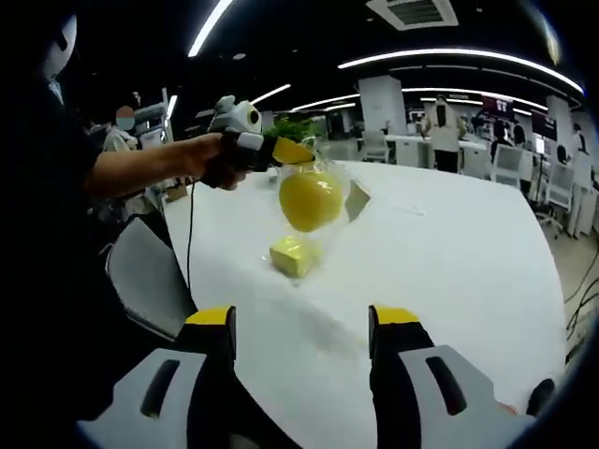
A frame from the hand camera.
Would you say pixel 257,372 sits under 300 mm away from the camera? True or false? True
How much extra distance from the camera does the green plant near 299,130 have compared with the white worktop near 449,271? That's about 592 mm.
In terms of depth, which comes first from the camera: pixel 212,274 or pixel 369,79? That would be pixel 212,274.
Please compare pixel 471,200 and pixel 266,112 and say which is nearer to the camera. Pixel 471,200 sits closer.
